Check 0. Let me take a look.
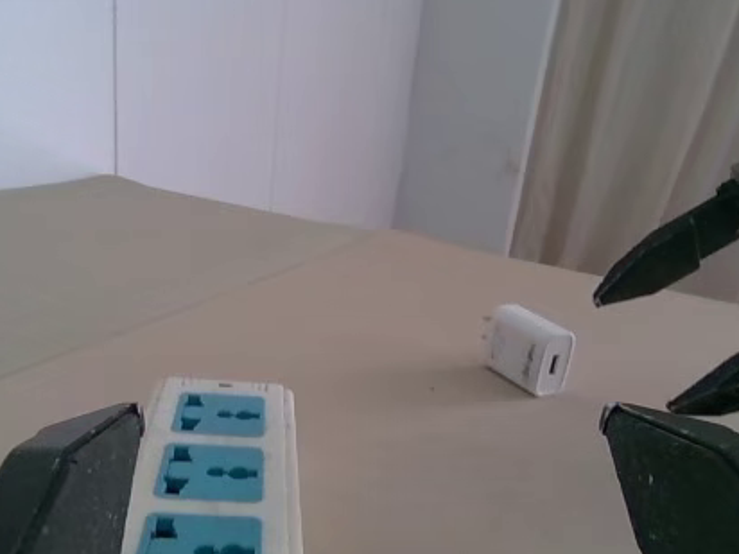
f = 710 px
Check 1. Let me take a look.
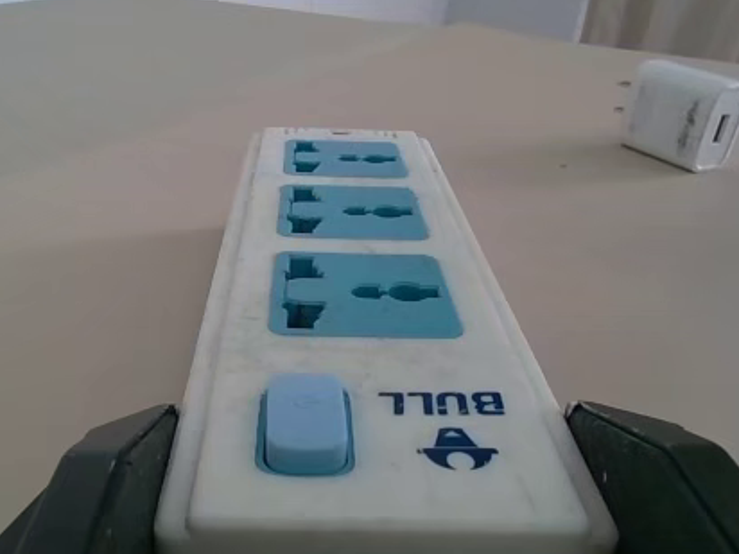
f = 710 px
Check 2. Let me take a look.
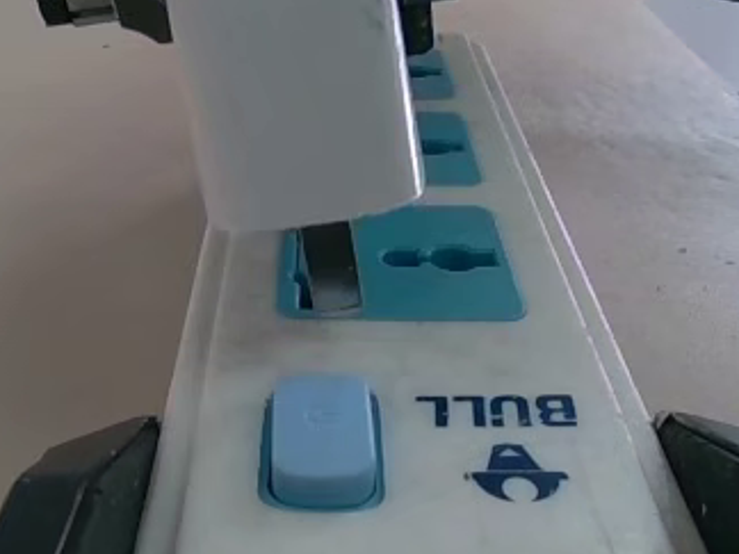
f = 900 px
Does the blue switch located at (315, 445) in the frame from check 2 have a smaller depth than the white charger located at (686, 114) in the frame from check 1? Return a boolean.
True
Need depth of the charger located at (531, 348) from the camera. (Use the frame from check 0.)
Around 38.4 cm.
